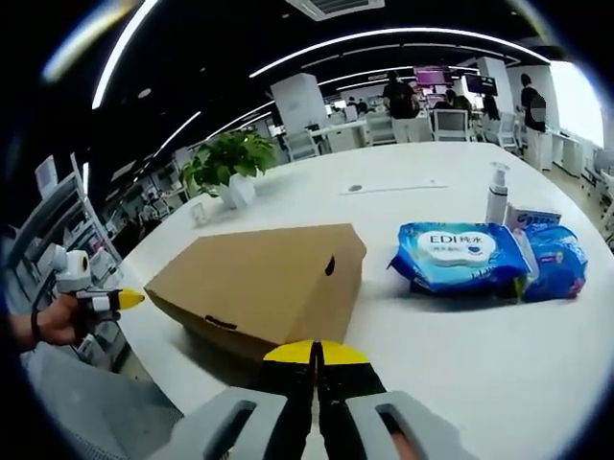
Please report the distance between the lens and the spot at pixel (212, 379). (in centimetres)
19.3 cm

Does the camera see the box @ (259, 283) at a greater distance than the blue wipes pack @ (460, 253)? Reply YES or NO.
NO

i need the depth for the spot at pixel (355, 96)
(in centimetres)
484.0 cm

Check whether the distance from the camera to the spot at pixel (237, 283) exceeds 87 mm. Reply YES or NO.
YES

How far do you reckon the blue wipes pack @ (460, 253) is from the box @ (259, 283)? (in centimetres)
21.8 cm

